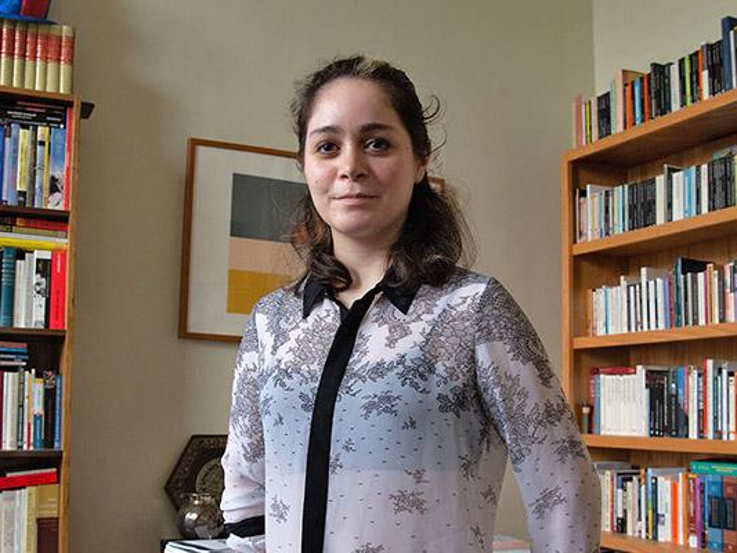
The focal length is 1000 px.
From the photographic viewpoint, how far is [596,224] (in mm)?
3456

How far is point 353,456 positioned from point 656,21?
2.98m

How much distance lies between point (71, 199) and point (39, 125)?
0.24 meters

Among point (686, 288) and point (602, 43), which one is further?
point (602, 43)

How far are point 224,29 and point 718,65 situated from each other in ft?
5.20

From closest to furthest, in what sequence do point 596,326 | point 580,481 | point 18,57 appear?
1. point 580,481
2. point 18,57
3. point 596,326

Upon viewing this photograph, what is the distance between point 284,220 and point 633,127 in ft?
3.89

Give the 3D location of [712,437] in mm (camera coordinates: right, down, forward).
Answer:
(991, 464, 2875)

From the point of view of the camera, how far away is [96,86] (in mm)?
3130

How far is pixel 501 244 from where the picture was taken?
3755mm

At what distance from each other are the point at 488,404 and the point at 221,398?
2190 mm

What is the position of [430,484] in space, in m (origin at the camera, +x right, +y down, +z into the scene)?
(0.07, 0.23, 1.09)

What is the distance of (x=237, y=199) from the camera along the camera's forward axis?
129 inches

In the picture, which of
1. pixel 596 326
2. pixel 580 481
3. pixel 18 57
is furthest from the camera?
pixel 596 326

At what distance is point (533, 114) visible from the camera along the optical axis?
388 cm

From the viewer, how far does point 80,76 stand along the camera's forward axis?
123 inches

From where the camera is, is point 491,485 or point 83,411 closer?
point 491,485

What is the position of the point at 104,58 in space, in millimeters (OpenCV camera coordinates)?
(-830, -685, 3152)

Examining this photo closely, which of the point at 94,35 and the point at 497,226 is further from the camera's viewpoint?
the point at 497,226

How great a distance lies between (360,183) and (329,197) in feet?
0.14

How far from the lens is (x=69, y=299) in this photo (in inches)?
107

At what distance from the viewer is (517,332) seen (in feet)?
3.67

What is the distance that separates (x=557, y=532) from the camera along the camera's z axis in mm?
1077
